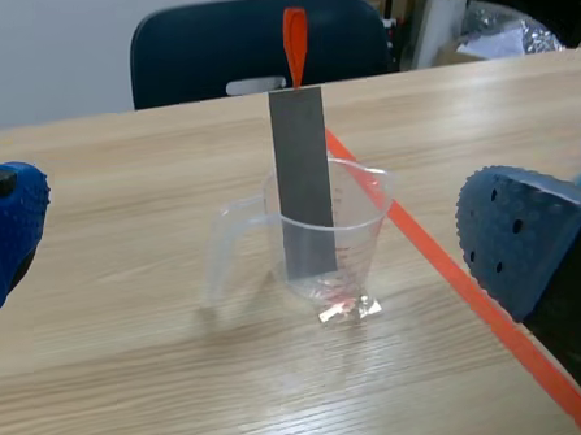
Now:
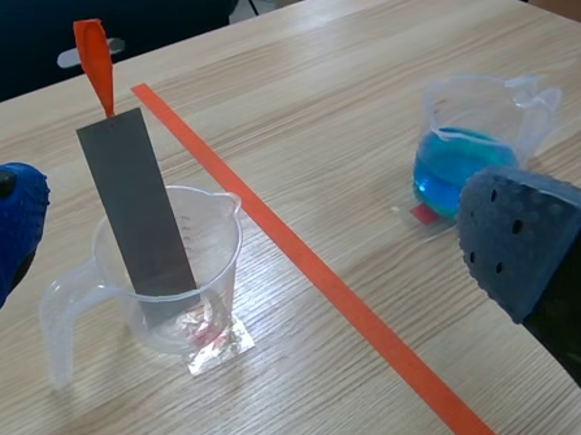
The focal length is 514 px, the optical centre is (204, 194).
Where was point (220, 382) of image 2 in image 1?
[346, 334]
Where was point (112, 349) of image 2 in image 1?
[253, 290]
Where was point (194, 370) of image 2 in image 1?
[323, 320]
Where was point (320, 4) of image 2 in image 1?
[481, 68]
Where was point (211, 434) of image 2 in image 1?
[332, 369]
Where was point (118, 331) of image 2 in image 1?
[260, 279]
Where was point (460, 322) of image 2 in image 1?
out of view
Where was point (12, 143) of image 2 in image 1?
[187, 133]
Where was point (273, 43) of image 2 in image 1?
[430, 92]
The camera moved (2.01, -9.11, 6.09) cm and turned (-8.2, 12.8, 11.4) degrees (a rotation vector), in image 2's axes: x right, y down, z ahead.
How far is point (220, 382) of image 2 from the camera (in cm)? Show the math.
In image 1: (346, 334)
Lens distortion: small
With the camera's turn undone = (346, 334) rotated by (8.2, -12.8, -11.4) degrees = (242, 236)
Shift in y = 236 − 382 = -146 px
Pixels from centre = 236 − 194 = 42 px
Depth = (focal length × move down − pixels from centre × move ahead) ÷ shift = (514 × (-9.11) − 42 × 6.09) ÷ (-146) = (-4682.54 − 255.78) ÷ (-146) = -4938.32 ÷ (-146) = 33.8 cm
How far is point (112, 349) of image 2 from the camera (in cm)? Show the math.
In image 1: (253, 290)
Lens distortion: small
With the camera's turn undone = (253, 290) rotated by (8.2, -12.8, -11.4) degrees = (149, 216)
Shift in y = 216 − 349 = -133 px
Pixels from centre = 216 − 194 = 22 px
Depth = (focal length × move down − pixels from centre × move ahead) ÷ shift = (514 × (-9.11) − 22 × 6.09) ÷ (-133) = (-4682.54 − 133.98) ÷ (-133) = -4816.52 ÷ (-133) = 36.2 cm
